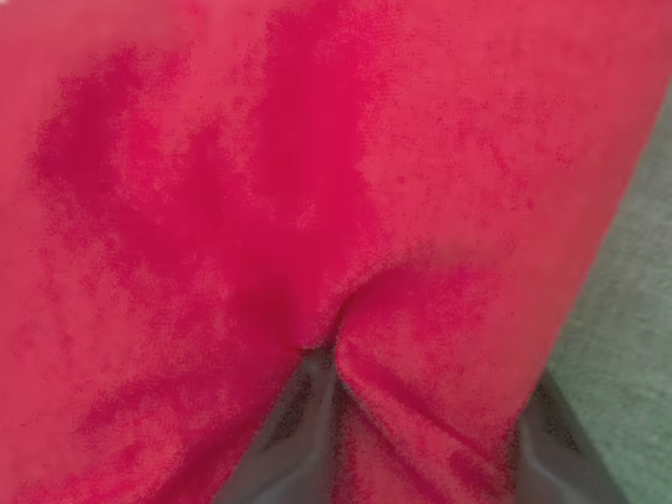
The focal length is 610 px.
The camera is separated from the point at column 619, row 178 by 8.6 centimeters.
The scene depth at the point at column 410, row 308 is 9.7 centimeters.
The photo places the point at column 308, row 321 at a depth of 10.8 centimeters.
